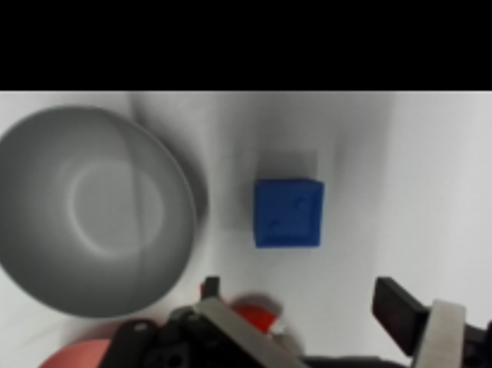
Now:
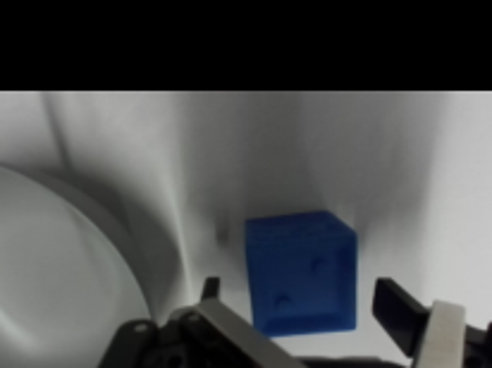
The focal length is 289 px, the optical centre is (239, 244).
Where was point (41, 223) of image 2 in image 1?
[120, 167]
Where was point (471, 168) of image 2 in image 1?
[396, 160]
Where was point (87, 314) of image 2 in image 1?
[138, 234]
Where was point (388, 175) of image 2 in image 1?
[345, 159]
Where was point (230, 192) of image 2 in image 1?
[246, 159]
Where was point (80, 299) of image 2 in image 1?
[135, 223]
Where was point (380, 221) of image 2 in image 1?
[339, 188]
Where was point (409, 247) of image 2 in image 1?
[357, 208]
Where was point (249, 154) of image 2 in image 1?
[260, 136]
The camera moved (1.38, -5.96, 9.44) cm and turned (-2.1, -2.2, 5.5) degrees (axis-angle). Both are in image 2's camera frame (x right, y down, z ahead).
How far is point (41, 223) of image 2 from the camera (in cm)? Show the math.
In image 1: (120, 167)
Lens distortion: small
Corrected for the turn = (120, 167) rotated by (2.1, 2.2, -5.5) degrees = (124, 168)
Disparity in x = 124 − 41 = 83 px
Pixels from centre = 124 − 239 = -115 px
Depth = (focal length × move right − pixels from centre × move ahead) ÷ disparity = (289 × 1.38 − (-115) × 9.44) ÷ 83 = (398.82 − (-1085.6)) ÷ 83 = 1484.42 ÷ 83 = 17.9 cm
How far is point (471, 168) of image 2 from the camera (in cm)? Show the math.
In image 1: (396, 160)
Lens distortion: small
Corrected for the turn = (396, 160) rotated by (2.1, 2.2, -5.5) degrees = (403, 131)
Disparity in x = 403 − 471 = -68 px
Pixels from centre = 403 − 239 = 164 px
Depth = (focal length × move right − pixels from centre × move ahead) ÷ disparity = (289 × 1.38 − 164 × 9.44) ÷ (-68) = (398.82 − 1548.16) ÷ (-68) = -1149.34 ÷ (-68) = 16.9 cm
